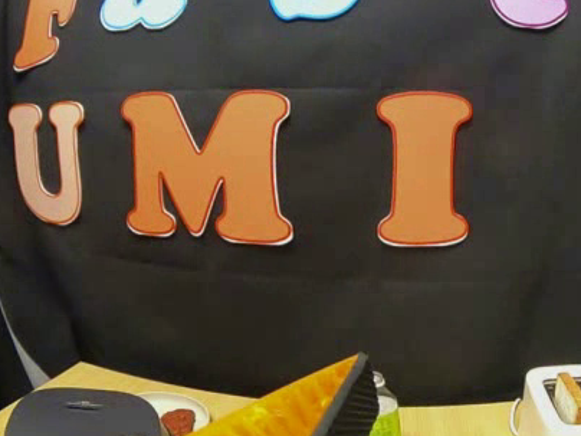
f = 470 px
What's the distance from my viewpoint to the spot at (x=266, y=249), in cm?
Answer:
About 89.0 centimeters
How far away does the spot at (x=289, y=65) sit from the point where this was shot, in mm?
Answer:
About 814 millimeters
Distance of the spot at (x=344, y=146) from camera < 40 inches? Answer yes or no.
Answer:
Yes
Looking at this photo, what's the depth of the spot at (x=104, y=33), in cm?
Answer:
About 91.4 centimeters
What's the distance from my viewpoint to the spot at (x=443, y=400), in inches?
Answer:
About 34.2 inches
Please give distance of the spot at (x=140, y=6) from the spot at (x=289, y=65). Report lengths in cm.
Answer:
About 40.6 centimeters
